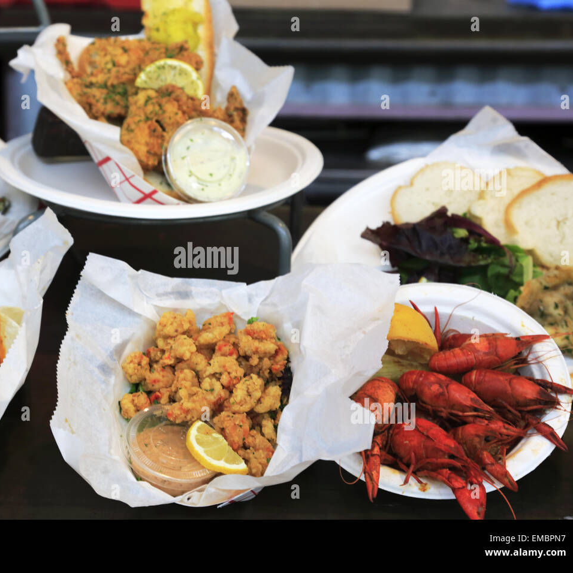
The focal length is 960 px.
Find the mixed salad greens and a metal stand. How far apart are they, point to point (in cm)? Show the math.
Mixed salad greens: at (454, 253), depth ≈ 74.1 cm
Metal stand: at (126, 220), depth ≈ 72.6 cm
Offset across the image ≈ 25.4 cm
Depth offset = 74.1 - 72.6 = 1.5 cm
Distance = sqrt(offset across the image^2 + depth offset^2) = sqrt(25.4^2 + 1.5^2) = 25.4 cm
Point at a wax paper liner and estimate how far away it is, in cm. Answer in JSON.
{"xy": [302, 322], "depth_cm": 62.9}
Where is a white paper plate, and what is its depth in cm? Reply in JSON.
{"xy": [96, 195], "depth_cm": 79.4}
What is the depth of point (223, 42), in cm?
85.4
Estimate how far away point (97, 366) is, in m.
0.62
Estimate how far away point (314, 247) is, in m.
0.79
